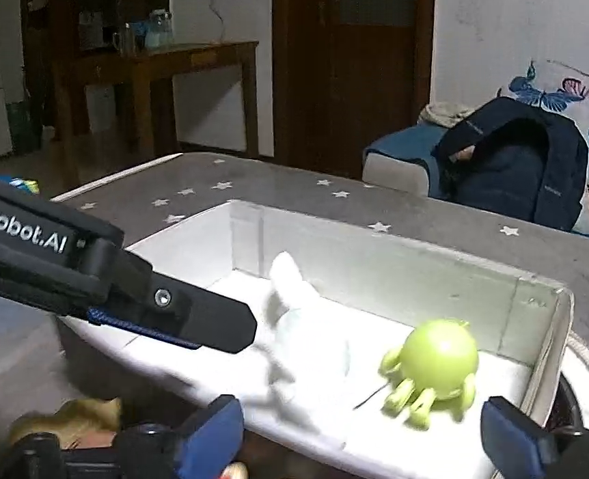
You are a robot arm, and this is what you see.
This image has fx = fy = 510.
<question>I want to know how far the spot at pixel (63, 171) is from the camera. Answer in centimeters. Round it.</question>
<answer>The camera is 327 centimeters from the spot at pixel (63, 171).</answer>
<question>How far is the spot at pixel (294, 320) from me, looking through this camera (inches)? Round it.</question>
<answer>That's 12 inches.</answer>
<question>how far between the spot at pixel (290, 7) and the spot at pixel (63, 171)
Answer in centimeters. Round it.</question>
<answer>About 194 centimeters apart.</answer>
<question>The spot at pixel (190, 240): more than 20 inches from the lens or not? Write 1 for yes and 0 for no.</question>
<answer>0</answer>
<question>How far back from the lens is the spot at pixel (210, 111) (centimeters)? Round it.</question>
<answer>287 centimeters or so.</answer>
